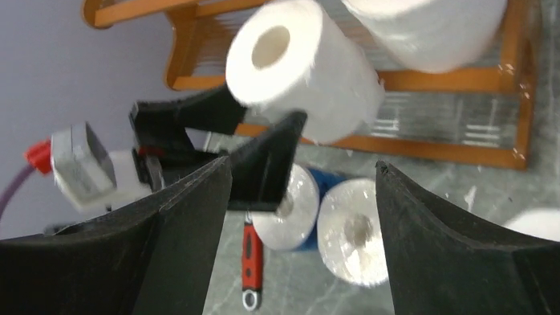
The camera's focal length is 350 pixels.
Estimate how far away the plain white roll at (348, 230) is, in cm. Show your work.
Real size: about 10.6 cm
Edges: (341, 182), (356, 283)
Size in the image = sqrt((356 - 341)^2 + (283 - 182)^2) = 102 px
Distance from the camera = focal length * real size / size in the image = 350 * 10.6 / 102 = 36.4 cm
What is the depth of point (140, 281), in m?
0.075
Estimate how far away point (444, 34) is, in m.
0.254
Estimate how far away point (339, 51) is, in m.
0.277
